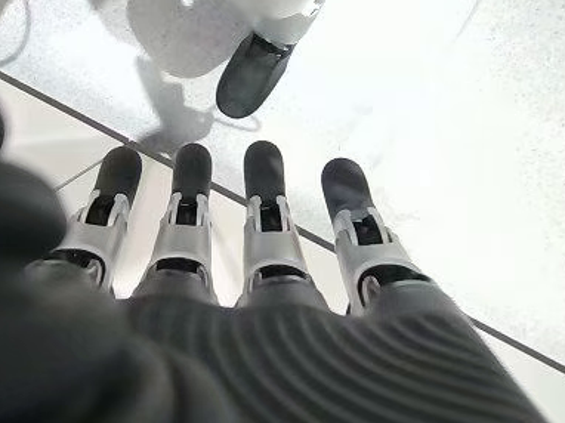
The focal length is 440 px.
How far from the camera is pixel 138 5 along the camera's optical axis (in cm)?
53.4

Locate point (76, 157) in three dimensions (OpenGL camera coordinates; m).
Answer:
(-0.206, 0.054, -0.412)

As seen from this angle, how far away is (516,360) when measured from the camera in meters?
0.588

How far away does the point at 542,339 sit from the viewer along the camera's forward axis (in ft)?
2.264

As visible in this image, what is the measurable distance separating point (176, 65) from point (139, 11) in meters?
0.087

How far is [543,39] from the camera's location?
1.810 feet

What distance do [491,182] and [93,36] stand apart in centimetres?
55.1

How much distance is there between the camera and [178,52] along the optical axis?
1.817ft

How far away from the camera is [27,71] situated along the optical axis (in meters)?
0.554

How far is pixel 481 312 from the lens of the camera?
0.678 metres

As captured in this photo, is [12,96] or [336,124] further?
[336,124]

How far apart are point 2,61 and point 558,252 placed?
0.793 m

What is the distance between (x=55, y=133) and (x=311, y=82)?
0.322 metres

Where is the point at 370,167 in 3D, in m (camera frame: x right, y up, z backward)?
(0.112, 0.060, -0.611)

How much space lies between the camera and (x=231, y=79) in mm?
550

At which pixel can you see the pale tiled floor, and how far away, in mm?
[558, 104], 578 mm

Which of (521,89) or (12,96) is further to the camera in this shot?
(521,89)
